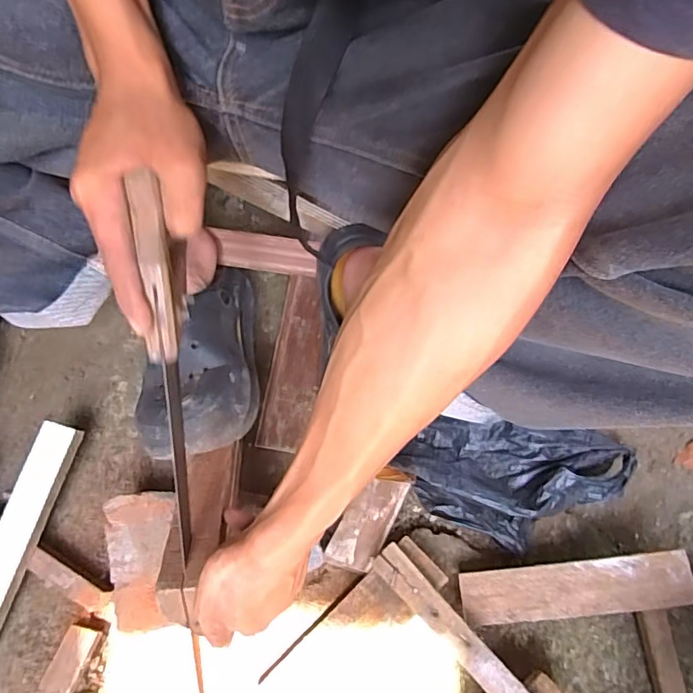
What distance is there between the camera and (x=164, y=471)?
0.610 meters

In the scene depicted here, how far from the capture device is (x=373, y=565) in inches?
20.31

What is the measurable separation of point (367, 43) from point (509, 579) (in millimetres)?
485

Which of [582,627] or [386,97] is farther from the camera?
[582,627]

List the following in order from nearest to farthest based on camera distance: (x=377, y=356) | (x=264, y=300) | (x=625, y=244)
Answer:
(x=625, y=244)
(x=377, y=356)
(x=264, y=300)

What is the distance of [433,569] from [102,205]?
1.440 feet

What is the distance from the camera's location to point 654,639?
50.3 centimetres

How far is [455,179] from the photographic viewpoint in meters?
0.228

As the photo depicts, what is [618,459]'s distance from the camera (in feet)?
1.945

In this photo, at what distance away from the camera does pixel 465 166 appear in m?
0.224

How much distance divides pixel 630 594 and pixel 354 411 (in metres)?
0.399

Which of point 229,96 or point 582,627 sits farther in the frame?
point 582,627

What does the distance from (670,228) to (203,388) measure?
39.4 cm

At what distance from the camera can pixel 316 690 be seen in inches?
20.55

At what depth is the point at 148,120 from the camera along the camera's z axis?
1.047 ft

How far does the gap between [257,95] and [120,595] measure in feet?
1.455

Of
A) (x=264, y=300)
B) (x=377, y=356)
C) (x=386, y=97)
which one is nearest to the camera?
(x=377, y=356)

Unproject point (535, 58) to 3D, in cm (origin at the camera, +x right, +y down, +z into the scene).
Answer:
(6.9, -10.3, 19.7)

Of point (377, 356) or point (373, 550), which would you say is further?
point (373, 550)

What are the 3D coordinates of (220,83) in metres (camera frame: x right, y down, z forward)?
(-0.081, -0.170, 0.362)

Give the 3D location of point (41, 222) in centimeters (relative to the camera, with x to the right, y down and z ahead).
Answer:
(-23.9, -9.6, 43.5)

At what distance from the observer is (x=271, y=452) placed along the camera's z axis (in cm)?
61.9

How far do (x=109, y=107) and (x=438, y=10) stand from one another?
0.191 meters
